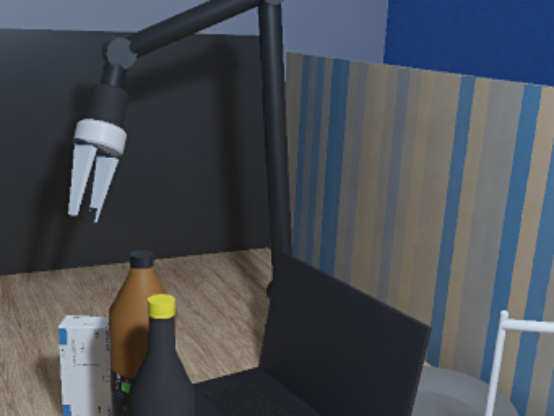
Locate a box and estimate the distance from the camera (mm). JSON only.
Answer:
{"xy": [85, 369], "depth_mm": 1036}

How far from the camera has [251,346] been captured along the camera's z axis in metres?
1.344

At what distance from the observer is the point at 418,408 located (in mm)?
1147

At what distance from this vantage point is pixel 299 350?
1147 mm

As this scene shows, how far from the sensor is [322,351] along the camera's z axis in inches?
43.28

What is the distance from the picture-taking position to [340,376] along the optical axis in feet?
3.484

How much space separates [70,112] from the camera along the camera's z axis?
1620mm

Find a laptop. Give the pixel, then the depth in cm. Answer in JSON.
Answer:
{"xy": [311, 402], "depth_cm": 111.7}

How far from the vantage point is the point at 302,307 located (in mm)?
1145

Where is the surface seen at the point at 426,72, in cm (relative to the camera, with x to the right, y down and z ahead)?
(27.6, -25.0, 132.5)

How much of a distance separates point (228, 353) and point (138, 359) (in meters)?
0.438

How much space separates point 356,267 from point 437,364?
0.324 meters

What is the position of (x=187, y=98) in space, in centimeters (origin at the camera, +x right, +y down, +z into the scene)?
(-21.9, -26.7, 173.3)

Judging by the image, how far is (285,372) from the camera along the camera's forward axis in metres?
1.178
